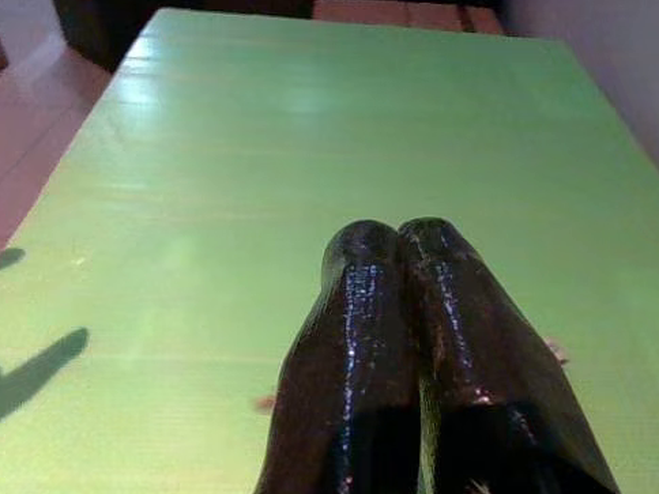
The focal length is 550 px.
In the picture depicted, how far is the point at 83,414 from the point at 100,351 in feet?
0.11

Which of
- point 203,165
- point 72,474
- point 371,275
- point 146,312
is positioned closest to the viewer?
point 371,275

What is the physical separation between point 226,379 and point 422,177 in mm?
199

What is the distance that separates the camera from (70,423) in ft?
0.82

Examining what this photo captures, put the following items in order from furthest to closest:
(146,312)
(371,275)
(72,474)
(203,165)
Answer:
(203,165)
(146,312)
(72,474)
(371,275)

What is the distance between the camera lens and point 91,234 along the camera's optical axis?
0.33 metres

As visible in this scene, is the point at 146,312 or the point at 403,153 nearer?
the point at 146,312

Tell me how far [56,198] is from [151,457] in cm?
19.4

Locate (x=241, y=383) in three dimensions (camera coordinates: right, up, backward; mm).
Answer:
(-41, -64, -266)

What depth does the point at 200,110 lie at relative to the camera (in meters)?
0.44

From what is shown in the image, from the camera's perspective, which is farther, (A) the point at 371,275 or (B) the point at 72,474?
(B) the point at 72,474

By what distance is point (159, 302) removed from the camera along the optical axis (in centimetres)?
29.9

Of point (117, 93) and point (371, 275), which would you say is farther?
point (117, 93)

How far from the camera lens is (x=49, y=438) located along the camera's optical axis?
0.807ft

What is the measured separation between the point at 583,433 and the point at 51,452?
24.0 centimetres

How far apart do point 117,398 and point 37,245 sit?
0.12 meters

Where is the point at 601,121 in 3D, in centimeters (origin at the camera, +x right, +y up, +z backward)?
(23.2, 10.7, -45.3)

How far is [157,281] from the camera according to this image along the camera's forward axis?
310 mm

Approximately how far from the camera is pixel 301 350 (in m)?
0.07

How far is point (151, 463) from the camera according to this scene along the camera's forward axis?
240mm

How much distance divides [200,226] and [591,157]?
0.30 metres

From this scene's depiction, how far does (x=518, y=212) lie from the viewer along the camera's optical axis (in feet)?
1.19

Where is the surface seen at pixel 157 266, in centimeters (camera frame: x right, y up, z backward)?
(-9.7, -1.0, -31.8)
